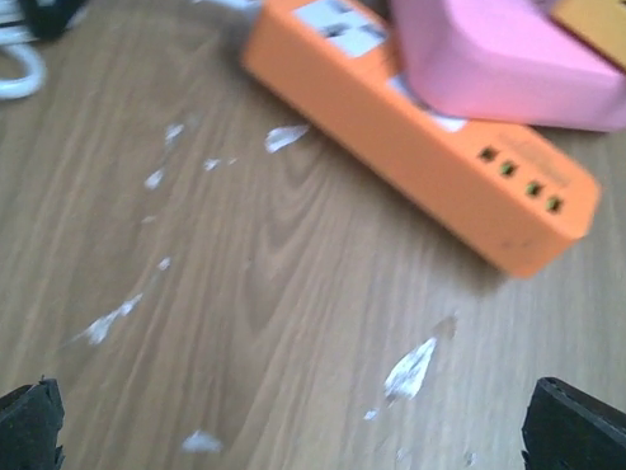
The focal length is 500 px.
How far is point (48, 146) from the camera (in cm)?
21.9
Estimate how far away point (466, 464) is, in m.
0.19
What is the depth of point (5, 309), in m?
0.19
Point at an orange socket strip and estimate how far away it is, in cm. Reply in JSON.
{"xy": [506, 191], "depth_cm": 18.5}
